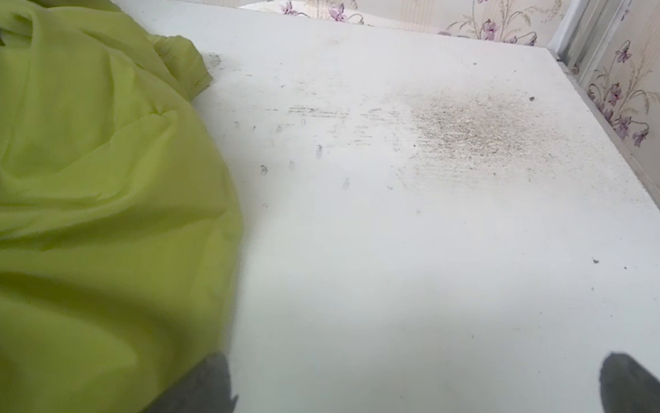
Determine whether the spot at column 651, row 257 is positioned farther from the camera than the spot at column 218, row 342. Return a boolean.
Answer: True
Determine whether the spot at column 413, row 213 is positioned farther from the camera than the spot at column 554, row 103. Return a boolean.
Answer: False
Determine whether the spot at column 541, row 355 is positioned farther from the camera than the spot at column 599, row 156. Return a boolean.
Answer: False
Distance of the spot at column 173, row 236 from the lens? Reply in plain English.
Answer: The depth at the spot at column 173, row 236 is 20.0 cm.
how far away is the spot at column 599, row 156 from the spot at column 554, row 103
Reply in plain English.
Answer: The spot at column 554, row 103 and the spot at column 599, row 156 are 7.0 cm apart.
